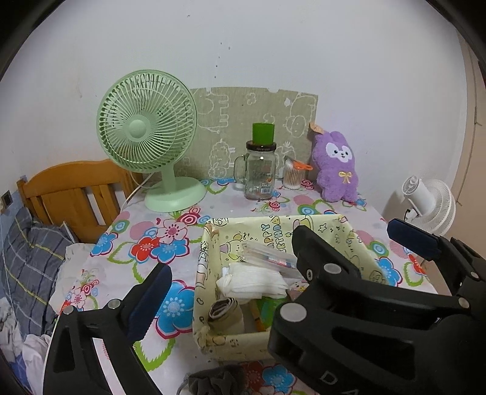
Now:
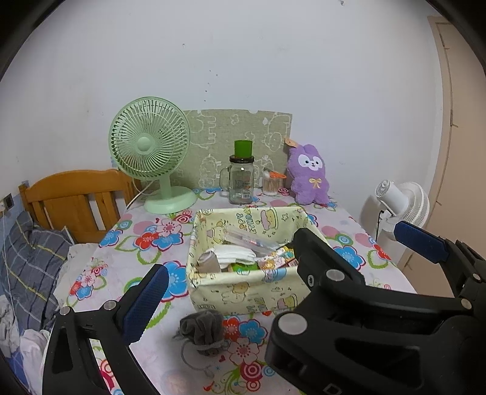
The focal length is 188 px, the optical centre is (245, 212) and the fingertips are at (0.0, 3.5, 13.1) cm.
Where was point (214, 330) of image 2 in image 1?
[234, 391]
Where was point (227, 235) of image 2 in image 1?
[248, 255]
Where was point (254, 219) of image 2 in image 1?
[283, 230]
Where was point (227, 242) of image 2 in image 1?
[247, 263]
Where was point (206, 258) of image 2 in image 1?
[222, 311]
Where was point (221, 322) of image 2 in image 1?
[241, 375]
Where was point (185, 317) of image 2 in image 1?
[195, 375]
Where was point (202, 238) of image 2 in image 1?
[214, 259]
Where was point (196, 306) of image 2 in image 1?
[208, 357]
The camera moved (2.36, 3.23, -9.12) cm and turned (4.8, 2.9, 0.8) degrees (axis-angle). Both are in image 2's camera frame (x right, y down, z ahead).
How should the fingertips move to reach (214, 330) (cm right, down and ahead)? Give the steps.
Same point in image 1: (234, 391)
Lens distortion: too large to triangulate
Estimated depth ≈ 18.6 cm
Right of the camera ≈ -3.6 cm
Down from the camera ≈ 13.8 cm
Offset = (right, down, depth) − fingertips = (-3.6, 13.8, 18.6) − (0.0, 3.5, 13.1) = (-3.6, 10.3, 5.5) cm
Would the fingertips close on that exact spot? no
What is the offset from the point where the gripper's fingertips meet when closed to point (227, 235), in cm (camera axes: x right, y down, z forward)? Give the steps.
Same point in image 1: (248, 255)
Lens distortion: small
With the camera's turn undone = (248, 255) rotated by (-4.8, -2.9, -0.8) degrees = (239, 272)
Shift in y = 272 − 235 = 37 px
Pixels from centre = 272 − 212 = 60 px
Depth = (focal length × move down − pixels from centre × move ahead) ÷ shift = (188 × 3.23 − 60 × (-9.12)) ÷ 37 = (607.24 − (-547.2)) ÷ 37 = 1154.44 ÷ 37 = 31.2 cm
Right of the camera = (x − centre x) × depth ÷ focal length = (227 − 245) × 31.2 ÷ 188 = -3.0 cm
Down from the camera = (y − centre y) × depth ÷ focal length = (235 − 212) × 31.2 ÷ 188 = 3.8 cm
Offset = (right, down, depth) − fingertips = (-3.0, 3.8, 31.2) − (0.0, 3.5, 13.1) = (-3.0, 0.3, 18.1) cm
Would the fingertips close on that exact spot? no
